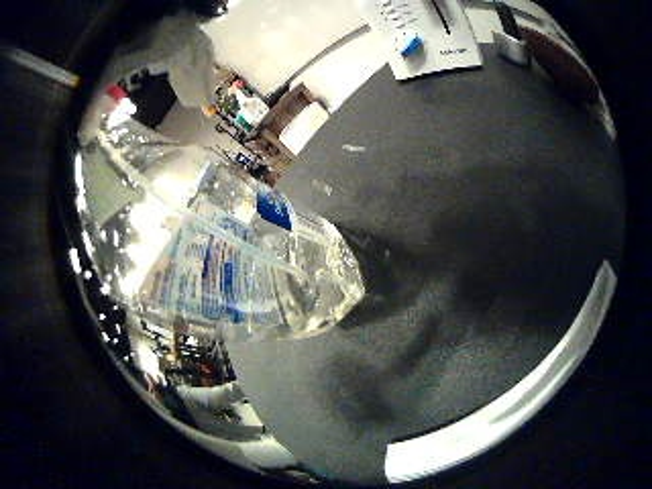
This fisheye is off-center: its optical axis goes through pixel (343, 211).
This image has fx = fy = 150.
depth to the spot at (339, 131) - 244 millimeters
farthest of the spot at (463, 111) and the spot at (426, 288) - the spot at (463, 111)
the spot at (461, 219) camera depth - 88 millimeters
